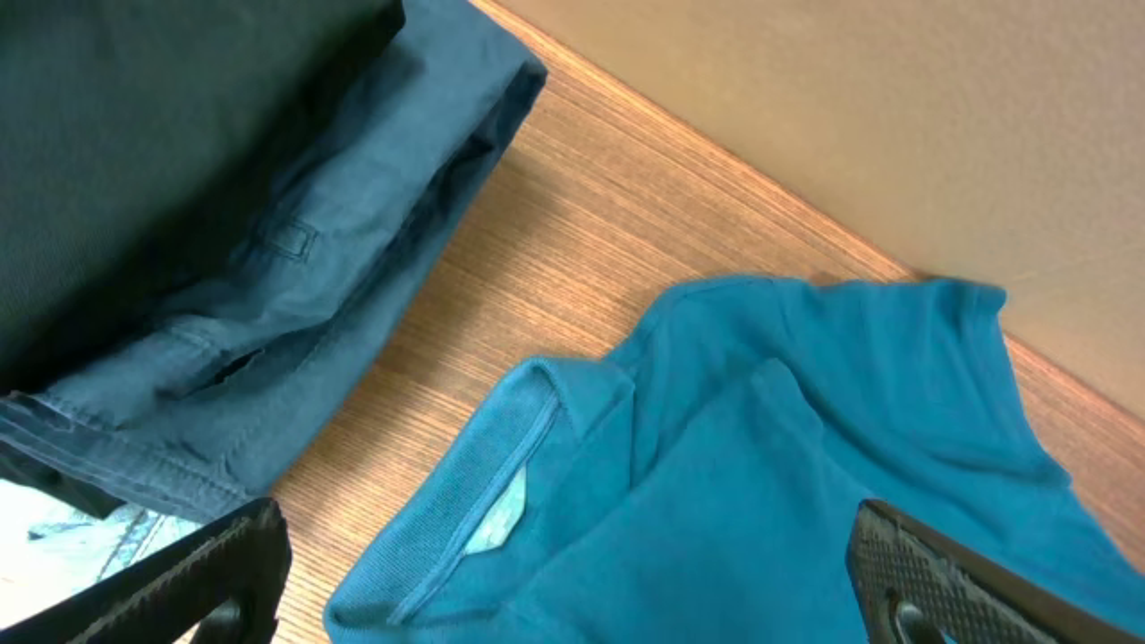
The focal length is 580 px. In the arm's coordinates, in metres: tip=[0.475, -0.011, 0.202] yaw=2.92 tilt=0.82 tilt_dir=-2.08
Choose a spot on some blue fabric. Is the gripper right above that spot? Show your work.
Blue fabric: pixel (181, 423)
Spot straight below the gripper: (444, 518)
Error right in the picture ≈ -0.100 m
Error up in the picture ≈ 0.032 m
Picture right, in the arm's axes = (cos(yaw), sin(yaw)) = (cos(2.92), sin(2.92)) = (-0.976, 0.220)
Picture up, in the arm's axes = (-sin(yaw), cos(yaw)) = (-0.220, -0.976)
Move = error right · picture right + error up · picture up = -0.100 · (-0.976, 0.220) + 0.032 · (-0.220, -0.976) = (0.091, -0.053) m
New position = tip + move = (0.475, -0.011) + (0.091, -0.053) = (0.566, -0.064) m
Distance to move = √(0.091² + (-0.053)²) = 0.105 m
Lined up (within 0.02 m)? 0.105 ≥ 0.02, so no
